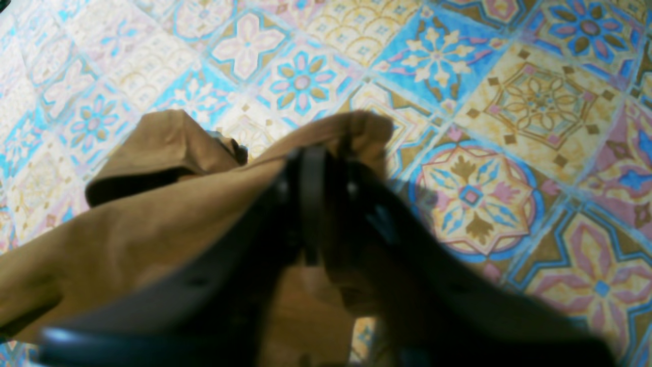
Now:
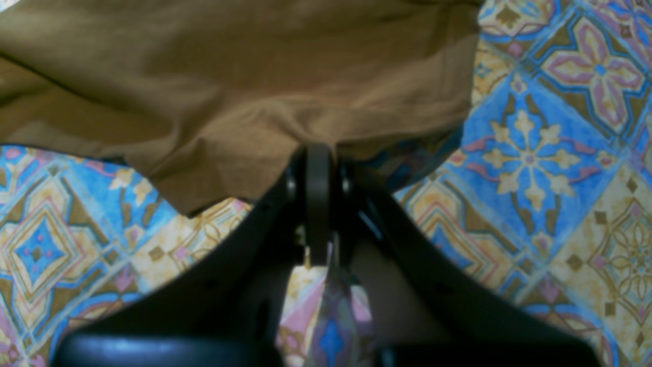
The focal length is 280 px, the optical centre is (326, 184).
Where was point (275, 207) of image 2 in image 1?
on the gripper
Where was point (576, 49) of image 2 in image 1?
[566, 263]
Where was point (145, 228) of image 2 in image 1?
out of view
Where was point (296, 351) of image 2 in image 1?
out of view
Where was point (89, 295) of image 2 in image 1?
out of view
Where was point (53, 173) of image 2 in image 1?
out of view
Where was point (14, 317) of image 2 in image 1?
out of view
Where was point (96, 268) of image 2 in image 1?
out of view
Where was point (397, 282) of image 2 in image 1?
on the gripper
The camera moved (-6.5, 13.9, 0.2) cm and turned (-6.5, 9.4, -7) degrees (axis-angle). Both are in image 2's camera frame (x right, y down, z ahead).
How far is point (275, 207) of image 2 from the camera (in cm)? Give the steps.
In image 1: it moves with the camera, so can't triangulate
Depth by eye ≈ 8.3 cm
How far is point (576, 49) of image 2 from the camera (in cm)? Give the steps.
In image 1: (566, 263)
Lens distortion: small
Corrected for the turn = (566, 263) rotated by (6.5, -9.4, 7) degrees = (483, 245)
Shift in y = 245 − 49 = 196 px
Pixels from centre = 245 − 184 = 61 px
Depth = (focal length × move down − pixels from centre × move ahead) ÷ shift = (280 × 13.9 − 61 × 0.2) ÷ 196 = (3892 − 12.2) ÷ 196 = 3879.8 ÷ 196 = 19.8 cm
